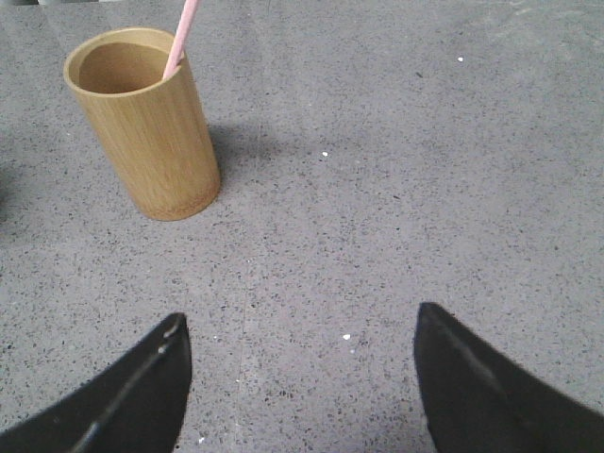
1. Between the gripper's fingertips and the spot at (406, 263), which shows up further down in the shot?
the gripper's fingertips
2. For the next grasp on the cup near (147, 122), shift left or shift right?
left
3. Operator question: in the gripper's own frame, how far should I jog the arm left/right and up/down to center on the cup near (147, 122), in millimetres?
left by 103; up by 21
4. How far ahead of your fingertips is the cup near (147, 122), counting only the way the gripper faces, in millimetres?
206
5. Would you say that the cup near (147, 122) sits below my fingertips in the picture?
no
